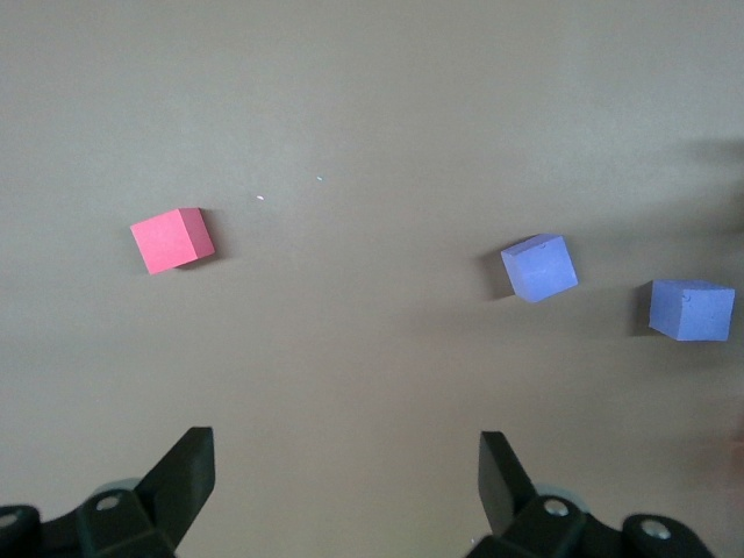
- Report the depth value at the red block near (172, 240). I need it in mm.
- 505 millimeters
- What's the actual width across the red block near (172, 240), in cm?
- 8.0 centimeters
